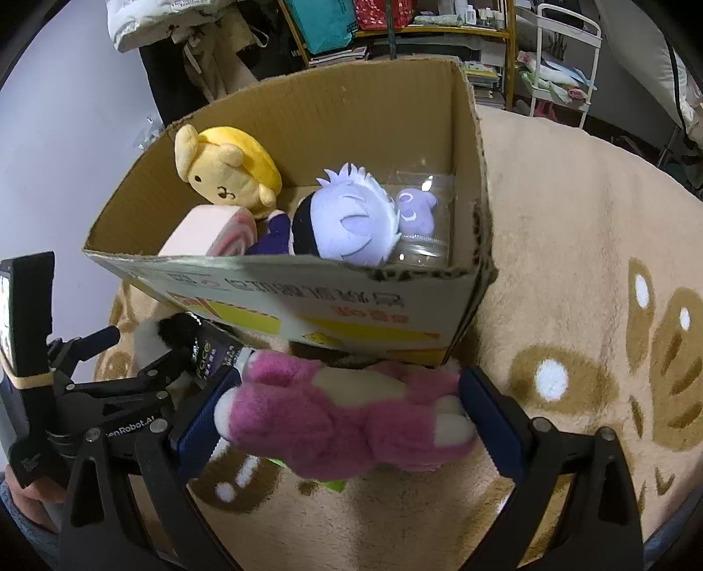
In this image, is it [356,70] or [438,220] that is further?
[438,220]

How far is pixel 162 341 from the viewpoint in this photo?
163 mm

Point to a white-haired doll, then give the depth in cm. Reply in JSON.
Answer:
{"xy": [346, 224], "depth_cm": 13.2}

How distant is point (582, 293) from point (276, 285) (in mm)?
198

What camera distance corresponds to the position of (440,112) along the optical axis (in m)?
0.14

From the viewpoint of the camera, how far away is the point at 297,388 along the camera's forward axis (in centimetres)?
9.5

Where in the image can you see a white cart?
(558, 57)

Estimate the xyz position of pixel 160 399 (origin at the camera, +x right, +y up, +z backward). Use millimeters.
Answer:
(-101, -57, -110)

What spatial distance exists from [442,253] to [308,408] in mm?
128

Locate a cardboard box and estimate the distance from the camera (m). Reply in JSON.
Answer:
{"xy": [307, 302], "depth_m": 0.083}

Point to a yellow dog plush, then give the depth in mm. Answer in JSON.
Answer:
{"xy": [229, 175], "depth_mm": 160}

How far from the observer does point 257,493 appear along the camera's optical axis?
0.14 meters

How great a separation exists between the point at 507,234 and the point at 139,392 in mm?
264

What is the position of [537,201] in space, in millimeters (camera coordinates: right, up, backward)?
(156, 75, -178)

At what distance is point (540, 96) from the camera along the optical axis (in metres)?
0.46

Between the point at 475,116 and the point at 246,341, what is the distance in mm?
190

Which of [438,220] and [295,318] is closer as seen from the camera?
[295,318]

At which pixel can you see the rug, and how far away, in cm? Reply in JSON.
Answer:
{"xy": [571, 219], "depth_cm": 16.4}

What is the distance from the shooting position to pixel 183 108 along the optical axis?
0.60 m

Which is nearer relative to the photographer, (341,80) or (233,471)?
(341,80)

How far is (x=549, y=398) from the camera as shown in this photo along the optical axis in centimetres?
12.3

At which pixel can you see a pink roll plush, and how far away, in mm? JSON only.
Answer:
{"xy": [206, 232], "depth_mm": 164}

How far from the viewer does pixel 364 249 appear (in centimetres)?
13.4
